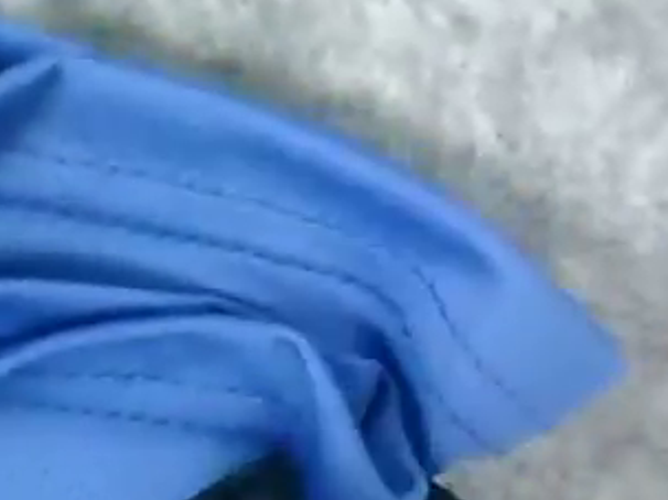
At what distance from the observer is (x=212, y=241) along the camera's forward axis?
0.345ft

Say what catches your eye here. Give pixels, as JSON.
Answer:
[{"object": "blue shirt", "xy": [3, 459]}]

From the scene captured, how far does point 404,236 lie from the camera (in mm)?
104

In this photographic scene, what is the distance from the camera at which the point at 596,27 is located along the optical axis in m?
0.108

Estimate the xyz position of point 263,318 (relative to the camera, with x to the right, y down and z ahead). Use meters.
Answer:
(-0.008, 0.007, 0.107)

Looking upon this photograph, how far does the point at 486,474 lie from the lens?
0.114m

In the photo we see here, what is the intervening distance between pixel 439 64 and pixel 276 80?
0.017m

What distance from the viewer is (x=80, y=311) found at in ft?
0.343

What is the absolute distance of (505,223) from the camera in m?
0.111

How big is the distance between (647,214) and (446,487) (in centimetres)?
3.9

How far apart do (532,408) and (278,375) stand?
0.094 feet

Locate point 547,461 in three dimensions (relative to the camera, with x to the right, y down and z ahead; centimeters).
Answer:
(2.6, 2.6, 11.8)

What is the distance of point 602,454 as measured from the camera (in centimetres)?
11.9

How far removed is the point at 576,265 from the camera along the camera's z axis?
113 mm

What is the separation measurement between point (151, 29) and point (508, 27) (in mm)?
37
